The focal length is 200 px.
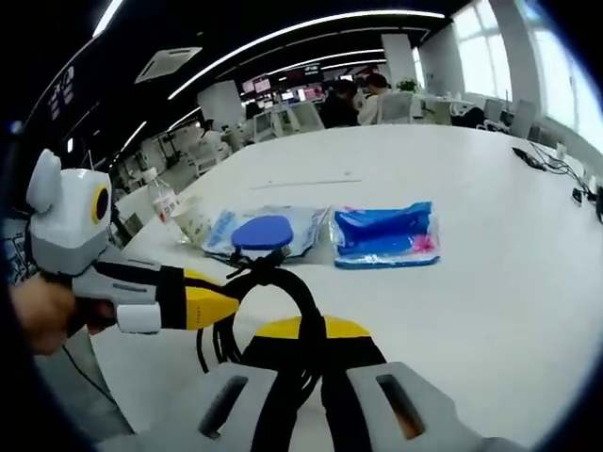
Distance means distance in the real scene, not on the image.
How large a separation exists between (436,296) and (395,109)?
198.4 centimetres

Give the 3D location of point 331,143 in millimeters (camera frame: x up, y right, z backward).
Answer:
(311, 76, -670)

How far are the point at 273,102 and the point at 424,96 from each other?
261.6 centimetres

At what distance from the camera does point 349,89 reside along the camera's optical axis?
1.650m

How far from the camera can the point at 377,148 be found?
1.745ft

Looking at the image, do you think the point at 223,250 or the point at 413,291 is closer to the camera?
the point at 413,291

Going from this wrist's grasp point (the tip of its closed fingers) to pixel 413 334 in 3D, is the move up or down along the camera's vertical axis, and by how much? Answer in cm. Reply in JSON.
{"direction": "down", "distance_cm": 4.2}

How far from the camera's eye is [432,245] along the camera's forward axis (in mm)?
208

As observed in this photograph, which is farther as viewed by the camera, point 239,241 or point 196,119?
point 196,119

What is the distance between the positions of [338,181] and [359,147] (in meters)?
0.237

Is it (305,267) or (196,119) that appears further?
(196,119)

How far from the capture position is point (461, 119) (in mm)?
1474

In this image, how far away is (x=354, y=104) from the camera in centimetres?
172.0

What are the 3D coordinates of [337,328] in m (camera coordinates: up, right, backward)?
(-0.048, 0.013, -0.088)

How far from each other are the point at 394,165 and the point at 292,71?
126.11 inches

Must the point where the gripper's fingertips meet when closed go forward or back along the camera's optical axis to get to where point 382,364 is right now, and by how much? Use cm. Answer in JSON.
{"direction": "back", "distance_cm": 7.3}

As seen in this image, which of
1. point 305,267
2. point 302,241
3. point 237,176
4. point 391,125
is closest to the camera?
point 305,267

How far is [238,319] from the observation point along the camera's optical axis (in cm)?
20.3

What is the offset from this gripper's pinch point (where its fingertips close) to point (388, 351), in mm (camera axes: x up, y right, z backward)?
(-53, 58, -14)

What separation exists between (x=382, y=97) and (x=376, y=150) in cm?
140.6

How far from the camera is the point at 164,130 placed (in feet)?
11.728

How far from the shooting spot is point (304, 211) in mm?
326

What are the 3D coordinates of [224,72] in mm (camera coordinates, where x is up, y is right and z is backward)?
(4204, -2291, -3711)

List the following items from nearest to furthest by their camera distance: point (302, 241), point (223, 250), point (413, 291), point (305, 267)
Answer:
point (413, 291) → point (305, 267) → point (302, 241) → point (223, 250)

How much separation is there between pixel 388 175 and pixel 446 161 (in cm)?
18.2

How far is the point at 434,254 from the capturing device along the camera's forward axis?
0.200m

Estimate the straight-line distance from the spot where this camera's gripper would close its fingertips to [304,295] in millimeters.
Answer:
21
